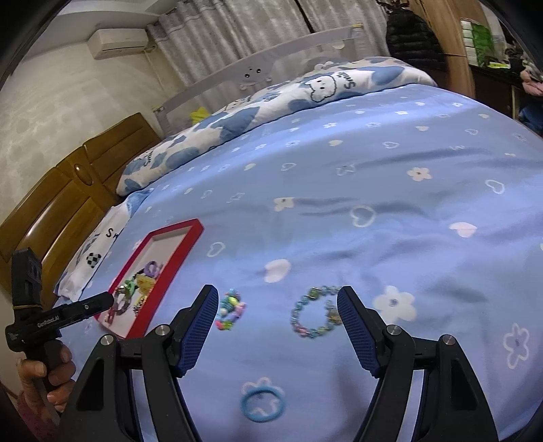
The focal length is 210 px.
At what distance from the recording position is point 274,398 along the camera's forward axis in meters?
0.140

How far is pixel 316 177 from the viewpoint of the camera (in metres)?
0.396

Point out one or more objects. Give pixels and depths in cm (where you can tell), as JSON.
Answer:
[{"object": "wooden headboard", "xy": [61, 190]}, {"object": "blue hair tie", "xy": [262, 403]}, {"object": "multicolour bracelet", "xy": [231, 309]}, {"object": "pale bracelet", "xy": [314, 318]}, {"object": "box", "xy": [163, 272], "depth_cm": 32.2}]

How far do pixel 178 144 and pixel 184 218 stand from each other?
30.59 inches

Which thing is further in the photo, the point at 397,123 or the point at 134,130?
the point at 134,130

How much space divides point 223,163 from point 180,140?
0.593 meters

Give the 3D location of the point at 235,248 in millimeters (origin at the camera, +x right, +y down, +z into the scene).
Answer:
(-67, 26, 337)

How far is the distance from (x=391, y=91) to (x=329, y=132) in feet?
1.893

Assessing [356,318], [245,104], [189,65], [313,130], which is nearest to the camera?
[356,318]

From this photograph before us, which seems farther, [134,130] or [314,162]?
[134,130]

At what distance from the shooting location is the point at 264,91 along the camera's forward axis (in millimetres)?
1123

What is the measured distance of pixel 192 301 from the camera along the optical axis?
0.919 ft

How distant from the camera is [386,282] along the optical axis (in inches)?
7.25

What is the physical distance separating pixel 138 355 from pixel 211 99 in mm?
1845

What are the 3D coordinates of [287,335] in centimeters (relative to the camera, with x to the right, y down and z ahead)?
(1.2, 10.3, 19.2)

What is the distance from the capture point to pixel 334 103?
81.5 cm

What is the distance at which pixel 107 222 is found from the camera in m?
0.812

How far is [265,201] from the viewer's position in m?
0.403
